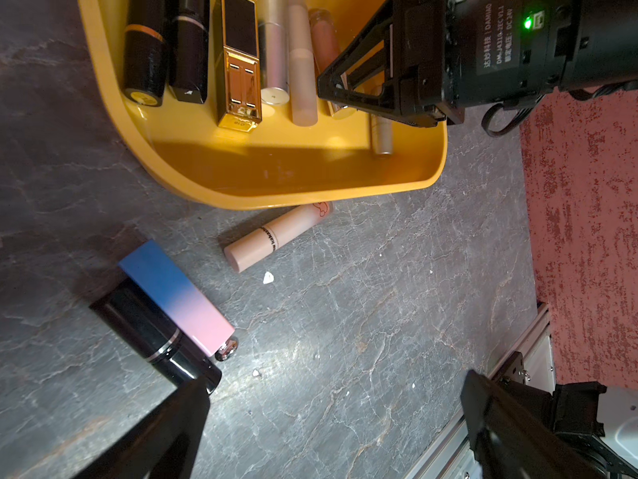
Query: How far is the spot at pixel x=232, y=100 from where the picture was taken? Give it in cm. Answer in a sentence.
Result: The spot at pixel x=232, y=100 lies at roughly 16.9 cm from the camera.
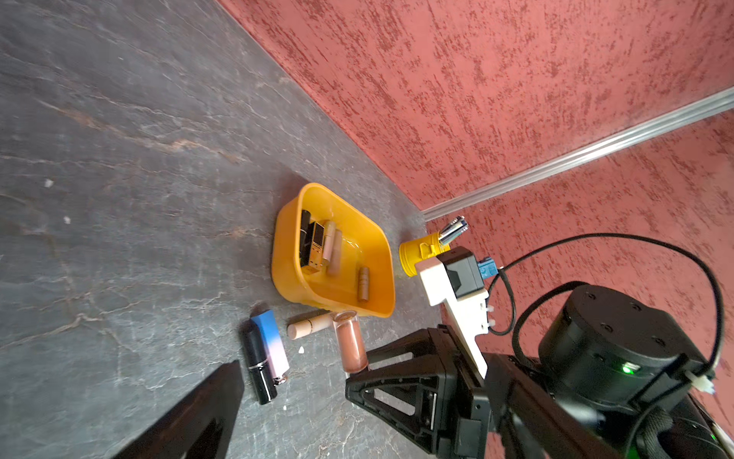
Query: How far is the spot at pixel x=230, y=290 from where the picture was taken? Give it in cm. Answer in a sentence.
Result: The spot at pixel x=230, y=290 lies at roughly 29.6 cm from the camera.
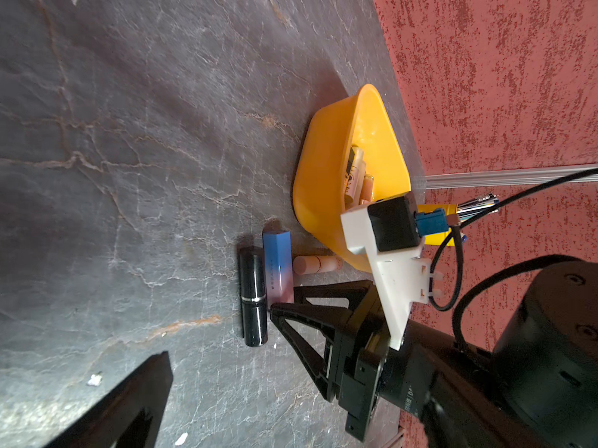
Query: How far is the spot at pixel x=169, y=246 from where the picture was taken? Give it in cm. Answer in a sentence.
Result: The spot at pixel x=169, y=246 lies at roughly 16.2 cm from the camera.
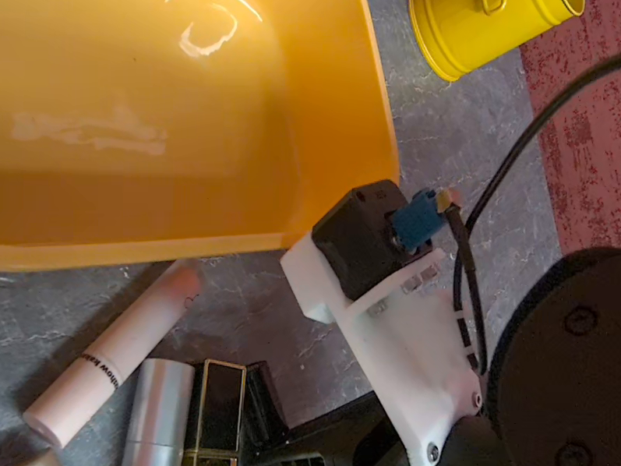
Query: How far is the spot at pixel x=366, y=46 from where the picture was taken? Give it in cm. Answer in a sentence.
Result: The spot at pixel x=366, y=46 lies at roughly 30.0 cm from the camera.
